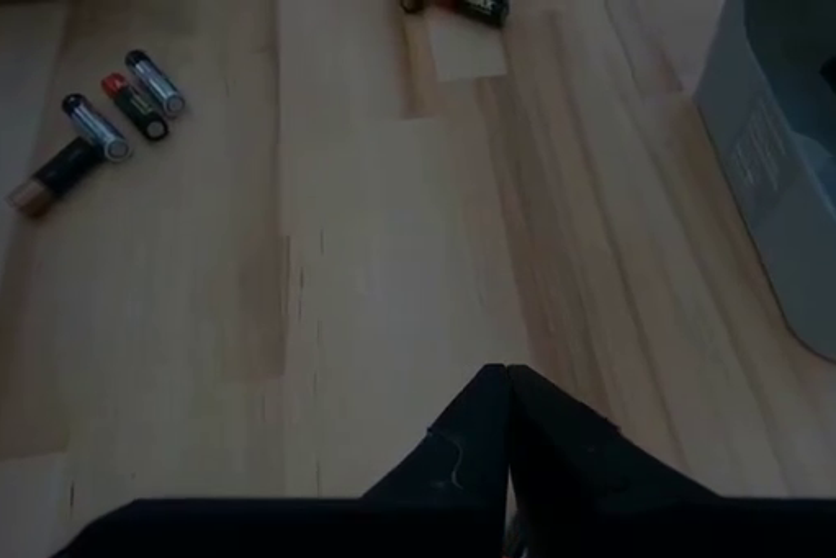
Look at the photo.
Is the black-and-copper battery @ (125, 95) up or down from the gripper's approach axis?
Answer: Up.
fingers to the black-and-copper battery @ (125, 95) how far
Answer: Approx. 29.7 centimeters.
